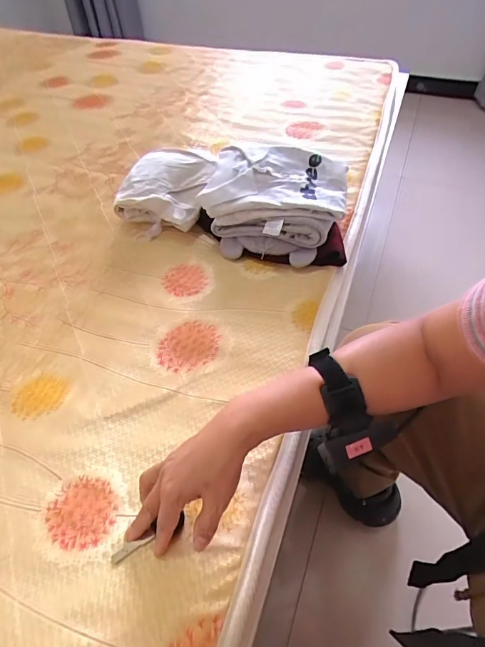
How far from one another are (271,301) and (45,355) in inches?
12.67

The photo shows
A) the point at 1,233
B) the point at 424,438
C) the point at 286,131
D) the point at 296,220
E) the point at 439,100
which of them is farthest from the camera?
the point at 439,100

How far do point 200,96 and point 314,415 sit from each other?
1020mm

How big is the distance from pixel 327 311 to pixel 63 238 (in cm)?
47.3

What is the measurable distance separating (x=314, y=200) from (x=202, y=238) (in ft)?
0.694

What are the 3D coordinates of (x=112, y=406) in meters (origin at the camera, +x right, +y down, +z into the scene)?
(-0.160, 0.102, 0.489)

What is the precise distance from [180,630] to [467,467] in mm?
316

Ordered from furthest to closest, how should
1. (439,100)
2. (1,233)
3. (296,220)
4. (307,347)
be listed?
(439,100), (1,233), (296,220), (307,347)

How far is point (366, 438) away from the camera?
1.196ft

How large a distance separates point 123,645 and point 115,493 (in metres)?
0.130

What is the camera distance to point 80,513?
1.343 feet

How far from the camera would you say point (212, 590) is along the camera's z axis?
0.359m

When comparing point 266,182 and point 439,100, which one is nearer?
point 266,182

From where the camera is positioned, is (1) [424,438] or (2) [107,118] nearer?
(1) [424,438]

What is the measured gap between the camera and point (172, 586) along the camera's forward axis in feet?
1.190

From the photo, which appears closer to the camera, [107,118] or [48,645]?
[48,645]

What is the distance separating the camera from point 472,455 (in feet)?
1.328

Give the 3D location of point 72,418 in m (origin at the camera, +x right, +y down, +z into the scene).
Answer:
(-0.204, 0.113, 0.478)

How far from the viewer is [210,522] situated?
35.5 centimetres

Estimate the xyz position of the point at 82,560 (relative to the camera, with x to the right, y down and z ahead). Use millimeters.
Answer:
(-152, 226, 379)

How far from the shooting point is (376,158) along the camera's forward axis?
0.830 m

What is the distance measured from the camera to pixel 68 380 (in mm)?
513

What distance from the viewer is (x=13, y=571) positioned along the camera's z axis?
1.226 feet
